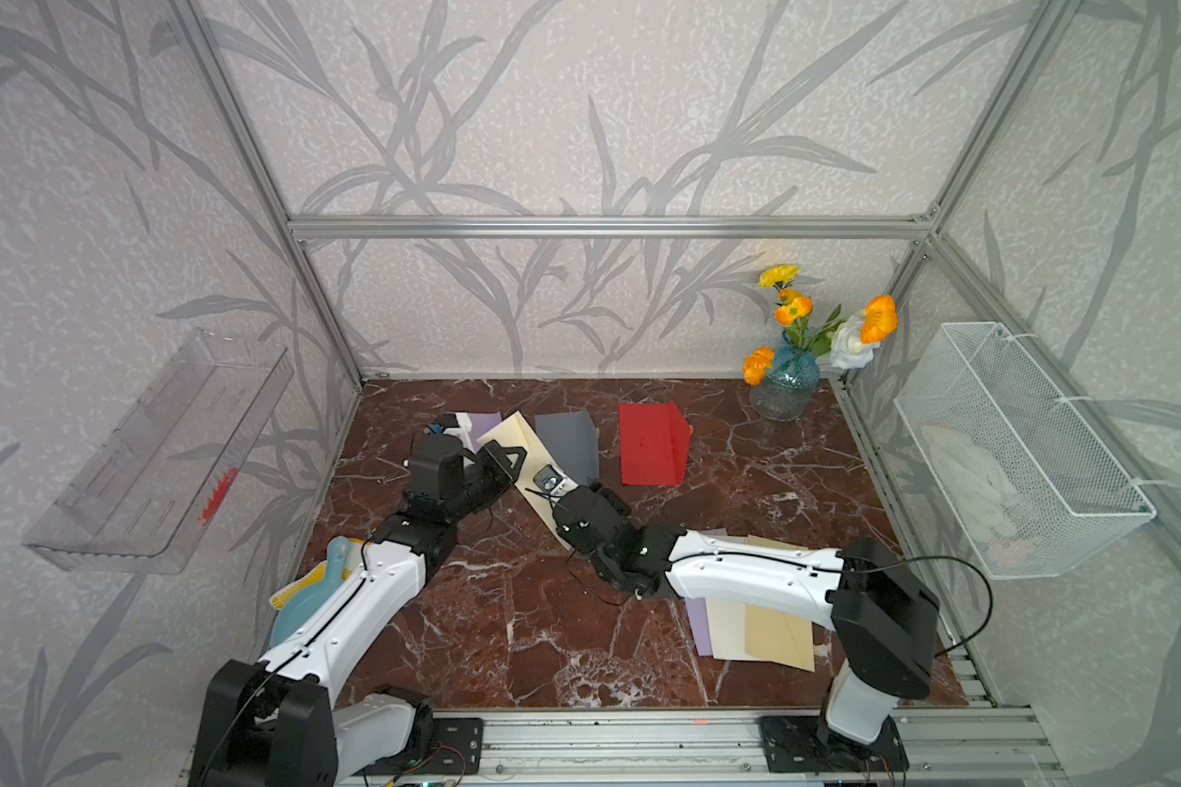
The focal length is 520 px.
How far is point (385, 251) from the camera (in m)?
1.017
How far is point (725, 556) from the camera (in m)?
0.551
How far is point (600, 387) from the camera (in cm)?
122.0
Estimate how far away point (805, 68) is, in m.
0.789
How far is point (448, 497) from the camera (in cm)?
67.1
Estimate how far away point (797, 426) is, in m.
1.146
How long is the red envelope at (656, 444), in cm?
21.2
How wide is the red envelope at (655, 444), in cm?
14.7
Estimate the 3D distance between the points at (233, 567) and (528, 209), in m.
0.801
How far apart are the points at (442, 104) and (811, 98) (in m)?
0.586
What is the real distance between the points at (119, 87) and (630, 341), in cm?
91.4
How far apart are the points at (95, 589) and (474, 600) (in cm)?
49.2
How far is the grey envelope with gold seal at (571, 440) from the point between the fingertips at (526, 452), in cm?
30.2
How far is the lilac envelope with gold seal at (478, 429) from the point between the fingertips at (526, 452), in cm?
8.7
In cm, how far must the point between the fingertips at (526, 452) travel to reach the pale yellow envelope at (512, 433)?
4.5
